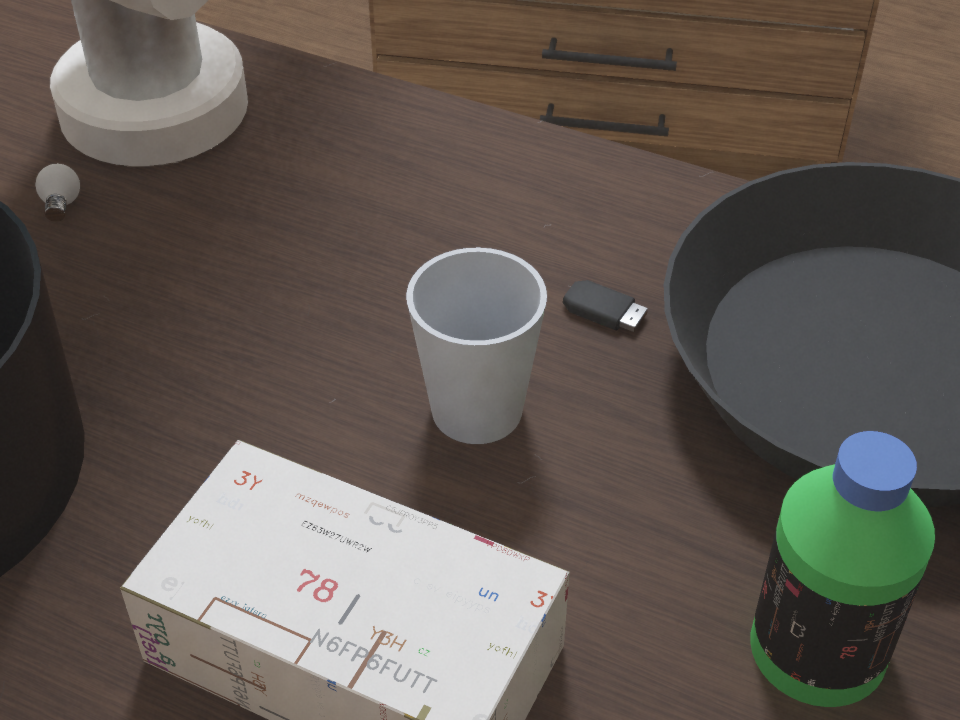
I need to know which is nearer the camera, the cup near (476, 310) or the box near (341, 603). Answer: box
I need to know which of the spot at (494, 704) and the plug near (604, 306) is farther from the camera. Answer: plug near (604, 306)
What's the distance to the bulb near (57, 189) from the camera position, in mm? No need to be exact. Just the number. Answer: 848
